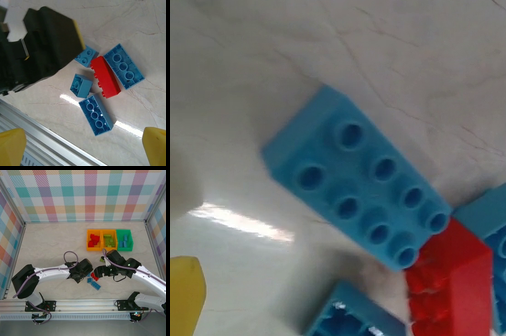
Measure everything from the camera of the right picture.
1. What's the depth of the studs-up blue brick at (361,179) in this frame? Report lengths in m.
It's about 0.112m away.
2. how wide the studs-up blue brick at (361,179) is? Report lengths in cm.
Probably around 3.0cm.
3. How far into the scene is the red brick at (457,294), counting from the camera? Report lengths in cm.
It's about 13.0cm away.
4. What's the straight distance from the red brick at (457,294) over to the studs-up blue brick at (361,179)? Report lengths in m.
About 0.059m apart.
